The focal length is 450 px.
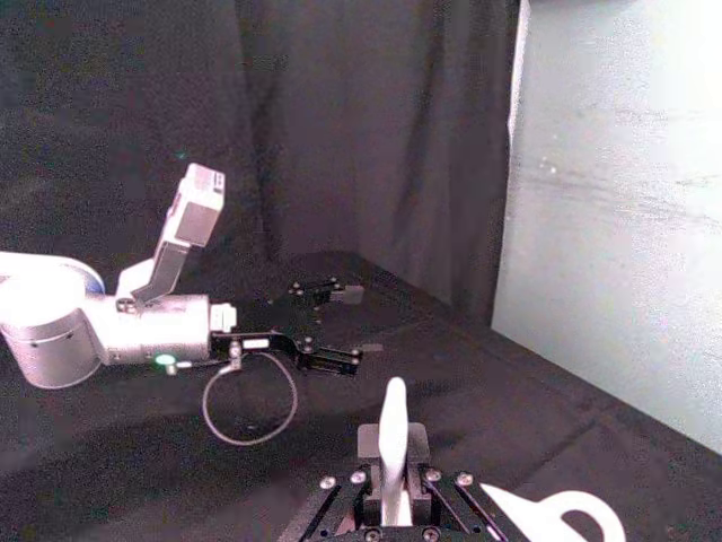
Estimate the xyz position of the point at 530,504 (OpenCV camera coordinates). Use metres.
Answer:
(0.112, 0.153, 0.290)

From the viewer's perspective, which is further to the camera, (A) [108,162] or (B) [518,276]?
(B) [518,276]

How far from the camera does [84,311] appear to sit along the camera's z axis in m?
0.343

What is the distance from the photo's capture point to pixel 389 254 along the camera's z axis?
3.111ft

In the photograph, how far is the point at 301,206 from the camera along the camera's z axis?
847mm

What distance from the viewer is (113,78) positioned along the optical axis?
2.081 feet

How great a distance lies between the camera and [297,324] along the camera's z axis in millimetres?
403

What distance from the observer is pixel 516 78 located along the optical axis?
82.7 centimetres

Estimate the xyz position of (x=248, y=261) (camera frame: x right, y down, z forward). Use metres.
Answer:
(-0.211, -0.020, 0.844)

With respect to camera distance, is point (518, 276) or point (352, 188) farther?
point (518, 276)

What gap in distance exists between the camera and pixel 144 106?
665mm

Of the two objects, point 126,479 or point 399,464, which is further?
point 126,479

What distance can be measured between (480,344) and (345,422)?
226 mm

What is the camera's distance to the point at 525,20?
78.9 centimetres

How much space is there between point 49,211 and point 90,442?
1.326 feet

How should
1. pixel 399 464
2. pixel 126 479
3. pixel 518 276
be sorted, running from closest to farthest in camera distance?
pixel 399 464
pixel 126 479
pixel 518 276

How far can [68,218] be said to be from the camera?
0.682m

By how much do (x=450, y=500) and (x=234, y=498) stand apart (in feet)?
1.029

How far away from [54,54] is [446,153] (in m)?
0.648

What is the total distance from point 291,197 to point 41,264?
1.684 feet

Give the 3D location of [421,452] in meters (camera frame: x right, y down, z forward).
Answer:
(0.020, 0.059, 0.144)

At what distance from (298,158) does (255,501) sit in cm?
58.9

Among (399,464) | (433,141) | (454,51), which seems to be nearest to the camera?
(399,464)
